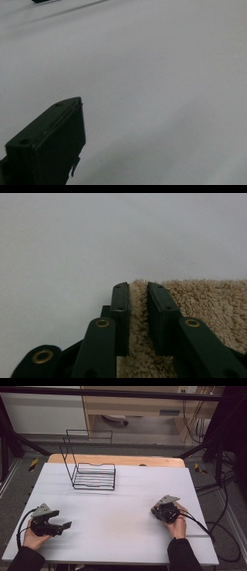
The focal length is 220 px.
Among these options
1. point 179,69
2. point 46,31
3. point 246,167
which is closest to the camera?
point 246,167

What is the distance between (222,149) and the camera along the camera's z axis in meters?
0.134

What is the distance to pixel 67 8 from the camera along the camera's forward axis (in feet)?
0.710

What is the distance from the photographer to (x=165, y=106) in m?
0.154

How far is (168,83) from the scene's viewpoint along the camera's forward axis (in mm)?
166

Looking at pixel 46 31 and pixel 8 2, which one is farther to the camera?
pixel 8 2

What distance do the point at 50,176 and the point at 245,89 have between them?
0.512 feet

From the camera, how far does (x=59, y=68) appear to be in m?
0.172

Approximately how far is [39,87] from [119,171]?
0.082 metres

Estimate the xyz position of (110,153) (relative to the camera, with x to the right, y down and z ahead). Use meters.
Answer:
(-0.007, 0.037, 0.133)

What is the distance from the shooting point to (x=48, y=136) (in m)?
0.068

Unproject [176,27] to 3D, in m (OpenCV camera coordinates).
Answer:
(0.052, -0.064, 0.208)

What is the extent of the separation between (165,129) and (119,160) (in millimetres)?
37

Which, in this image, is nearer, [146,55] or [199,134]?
[199,134]

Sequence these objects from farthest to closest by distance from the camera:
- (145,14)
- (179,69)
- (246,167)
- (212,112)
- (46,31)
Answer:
(145,14) > (46,31) > (179,69) > (212,112) > (246,167)

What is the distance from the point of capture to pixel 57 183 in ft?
0.242

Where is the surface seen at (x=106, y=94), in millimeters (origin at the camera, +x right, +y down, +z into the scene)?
(-12, 1, 159)

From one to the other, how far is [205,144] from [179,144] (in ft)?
0.058

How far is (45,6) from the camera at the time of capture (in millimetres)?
217

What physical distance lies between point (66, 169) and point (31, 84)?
0.100 meters

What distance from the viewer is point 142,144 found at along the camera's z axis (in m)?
0.136

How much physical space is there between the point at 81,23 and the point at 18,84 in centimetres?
8.0

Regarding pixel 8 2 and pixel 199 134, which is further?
pixel 8 2
